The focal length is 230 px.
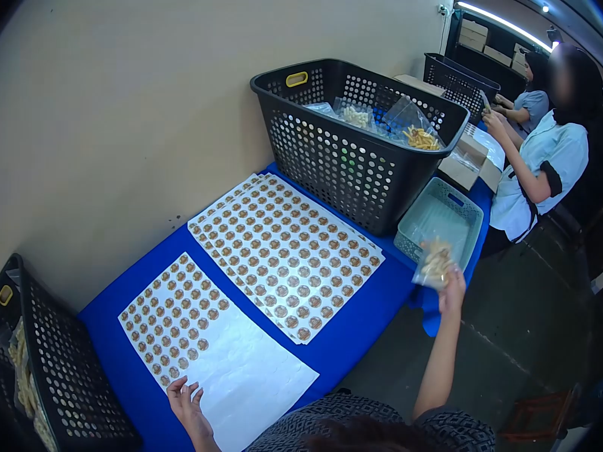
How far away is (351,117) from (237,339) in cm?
81.6

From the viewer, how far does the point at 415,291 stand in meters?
0.61

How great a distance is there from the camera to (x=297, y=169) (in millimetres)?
674

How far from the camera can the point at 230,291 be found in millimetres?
561

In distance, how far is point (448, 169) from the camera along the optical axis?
702mm

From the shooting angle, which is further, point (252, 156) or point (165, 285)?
point (252, 156)

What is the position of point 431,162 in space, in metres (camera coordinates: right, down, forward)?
(0.259, -0.125, 0.395)

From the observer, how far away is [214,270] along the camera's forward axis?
59.4 cm

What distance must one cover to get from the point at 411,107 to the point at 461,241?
18.50 inches

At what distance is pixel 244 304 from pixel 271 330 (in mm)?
96

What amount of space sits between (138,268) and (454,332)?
2.777 ft

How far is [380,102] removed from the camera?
71.9 centimetres

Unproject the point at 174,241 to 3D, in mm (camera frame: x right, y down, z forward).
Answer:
(-401, 53, 650)

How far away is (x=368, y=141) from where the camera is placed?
40.1cm

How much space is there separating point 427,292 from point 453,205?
1.057ft

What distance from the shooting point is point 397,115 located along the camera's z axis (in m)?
0.69

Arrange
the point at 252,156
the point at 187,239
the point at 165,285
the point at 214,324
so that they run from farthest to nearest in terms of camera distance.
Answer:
the point at 252,156
the point at 187,239
the point at 165,285
the point at 214,324

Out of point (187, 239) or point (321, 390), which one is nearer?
point (321, 390)

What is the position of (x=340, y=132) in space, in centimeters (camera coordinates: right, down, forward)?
(7.8, -19.0, 43.7)

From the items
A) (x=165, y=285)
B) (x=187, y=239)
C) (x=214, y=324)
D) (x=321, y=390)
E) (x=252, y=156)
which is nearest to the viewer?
(x=321, y=390)

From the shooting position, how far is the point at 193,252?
63.0 centimetres

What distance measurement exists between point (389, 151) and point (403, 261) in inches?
13.67

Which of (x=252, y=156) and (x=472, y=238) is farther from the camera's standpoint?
(x=252, y=156)
